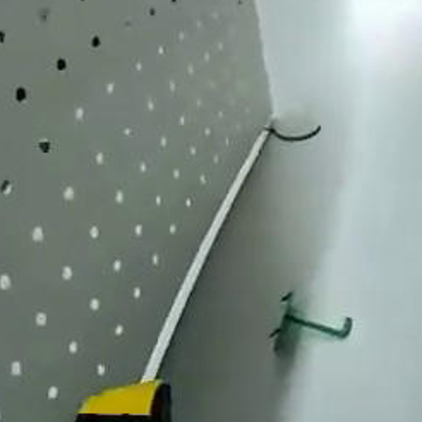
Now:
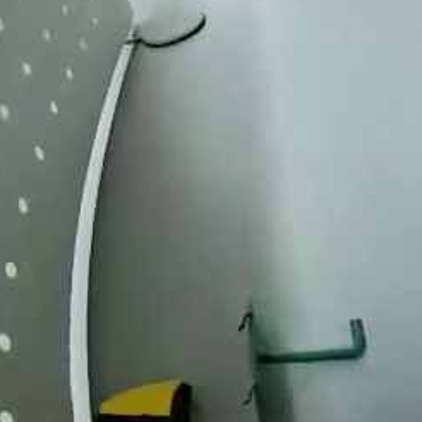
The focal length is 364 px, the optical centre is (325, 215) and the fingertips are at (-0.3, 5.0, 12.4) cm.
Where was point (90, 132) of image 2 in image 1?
[218, 196]
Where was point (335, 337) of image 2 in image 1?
[333, 321]
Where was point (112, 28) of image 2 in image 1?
[251, 108]
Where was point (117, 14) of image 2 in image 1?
[258, 98]
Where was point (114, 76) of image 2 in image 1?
[249, 155]
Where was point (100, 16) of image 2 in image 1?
[241, 92]
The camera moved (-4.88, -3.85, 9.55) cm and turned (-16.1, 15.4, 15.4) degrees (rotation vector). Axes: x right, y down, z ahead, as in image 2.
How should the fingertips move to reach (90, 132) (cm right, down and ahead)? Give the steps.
Same point in image 1: (218, 196)
Lens distortion: too large to triangulate
Estimated depth: about 16.1 cm
Right of the camera: about -12.5 cm
Down from the camera: about -4.4 cm
From the fingertips = (right, down, depth) - fingertips = (-12.5, -4.4, 16.1) - (-0.3, 5.0, 12.4) = (-12.2, -9.4, 3.7) cm
Is that point where the fingertips would close? no
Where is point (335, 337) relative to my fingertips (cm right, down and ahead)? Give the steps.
Same point in image 1: (333, 321)
Lens distortion: small
Without the rotation = (333, 321) rotated by (16.1, -15.4, -15.4) degrees = (250, 225)
Parallax in y = 225 - 337 = -112 px
Pixels from centre = 225 - 215 = 10 px
Depth = (focal length * move down - pixels from centre * move ahead) / parallax = (364 * (-3.85) - 10 * 9.55) / (-112) = (-1401.4 - 95.5) / (-112) = -1496.9 / (-112) = 13.4 cm
Right of the camera: about 0.4 cm
Down from the camera: about 4.7 cm
From the fingertips = (right, down, depth) - fingertips = (0.4, 4.7, 13.4) - (-0.3, 5.0, 12.4) = (0.7, -0.3, 1.0) cm
Is that point where the fingertips would close? maybe
